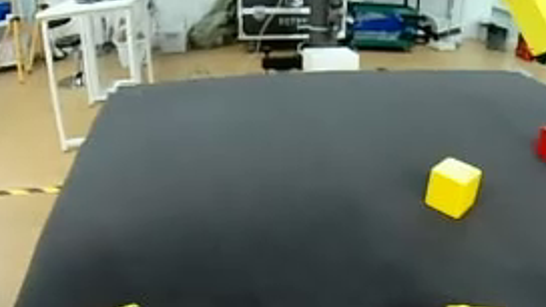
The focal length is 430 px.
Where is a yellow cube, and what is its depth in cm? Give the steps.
Position in the image: (454, 179)
Endpoints: (440, 211), (464, 163)
Size in the image = sqrt((464 - 440)^2 + (211 - 163)^2) = 54 px
True size: about 4.1 cm
Distance = focal length * true size / size in the image = 430 * 4.1 / 54 = 32.6 cm
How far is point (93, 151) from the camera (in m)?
0.374
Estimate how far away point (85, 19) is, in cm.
237.3
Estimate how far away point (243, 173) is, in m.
0.349
